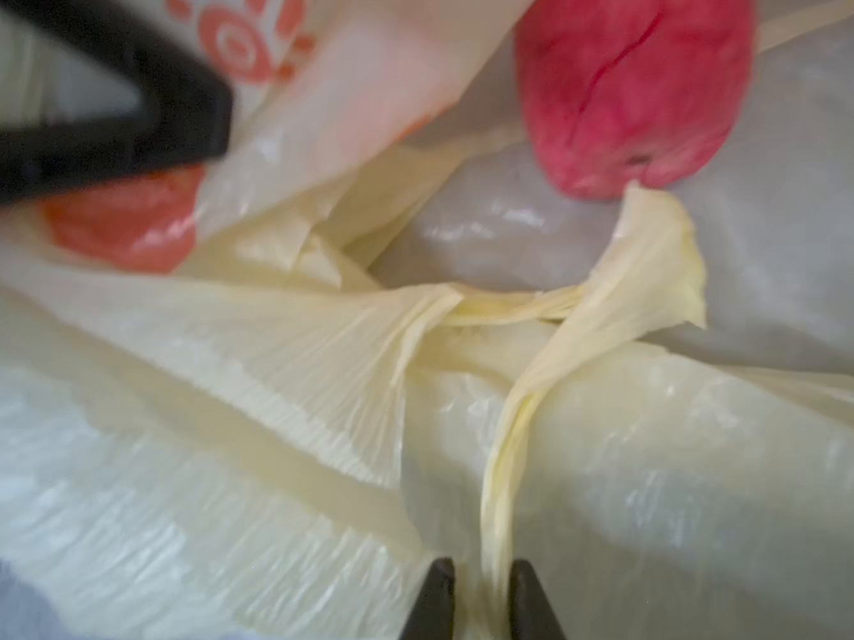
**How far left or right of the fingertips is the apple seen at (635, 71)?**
right 4.0 centimeters

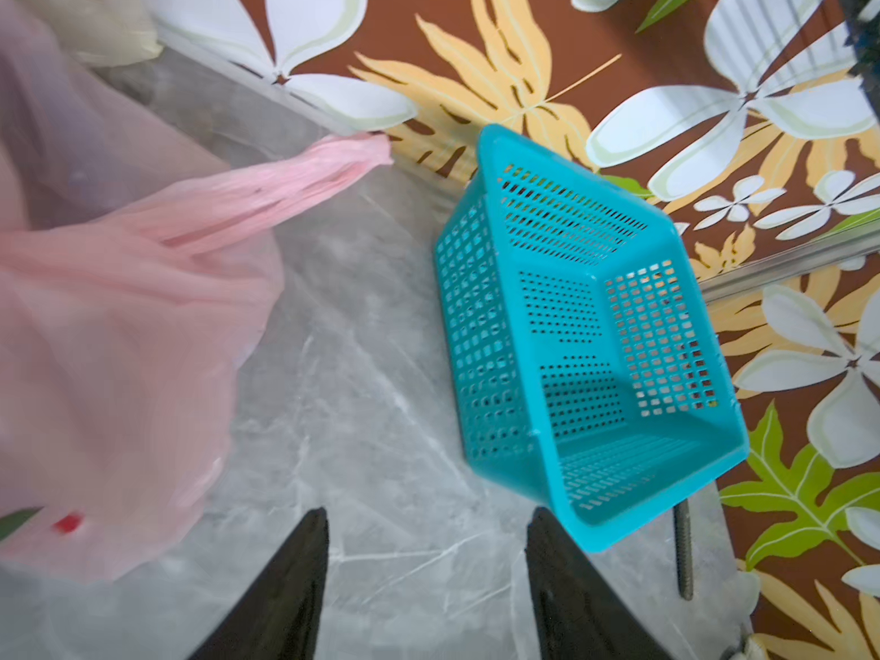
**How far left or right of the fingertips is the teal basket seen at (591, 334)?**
right 20.4 centimeters

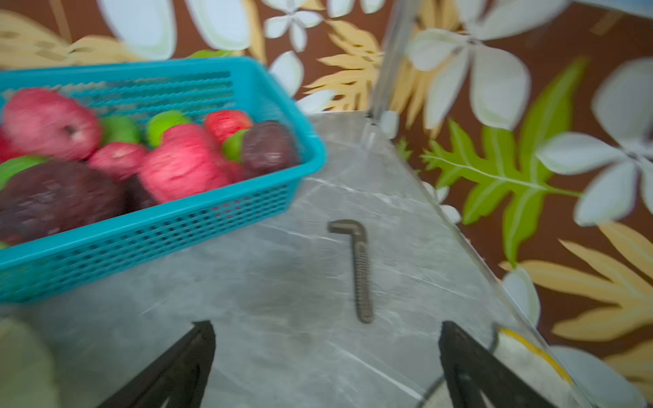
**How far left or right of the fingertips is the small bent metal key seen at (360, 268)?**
right 4.2 centimeters

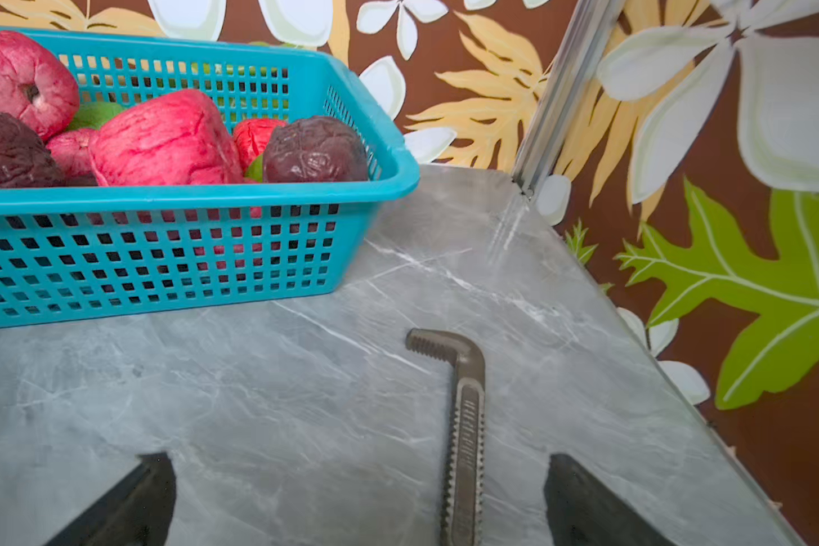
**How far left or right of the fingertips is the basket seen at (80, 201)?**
left 11.8 centimeters

